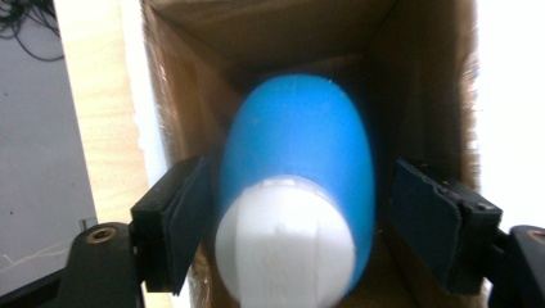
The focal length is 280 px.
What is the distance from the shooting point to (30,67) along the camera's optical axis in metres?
1.040

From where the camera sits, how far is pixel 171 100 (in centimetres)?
10.1

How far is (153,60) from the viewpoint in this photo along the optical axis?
3.77 inches

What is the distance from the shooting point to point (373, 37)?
7.53 inches

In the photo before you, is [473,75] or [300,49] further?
[300,49]

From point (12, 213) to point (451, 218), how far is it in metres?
1.536

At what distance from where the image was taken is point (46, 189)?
1.080 metres

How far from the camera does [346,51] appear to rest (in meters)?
0.224

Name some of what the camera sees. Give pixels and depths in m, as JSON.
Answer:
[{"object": "blue bottle", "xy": [298, 167], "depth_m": 0.074}]

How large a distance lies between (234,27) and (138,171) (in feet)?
0.771

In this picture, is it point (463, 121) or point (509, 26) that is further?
point (509, 26)

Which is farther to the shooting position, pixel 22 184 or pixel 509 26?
pixel 22 184

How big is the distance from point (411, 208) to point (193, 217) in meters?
0.064

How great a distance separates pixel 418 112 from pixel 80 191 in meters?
1.237

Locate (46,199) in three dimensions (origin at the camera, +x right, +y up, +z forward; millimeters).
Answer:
(-886, -178, 1085)

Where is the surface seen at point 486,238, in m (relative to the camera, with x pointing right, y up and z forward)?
(0.049, -0.019, 0.063)

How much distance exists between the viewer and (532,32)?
216 mm

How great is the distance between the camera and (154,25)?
9.3 centimetres
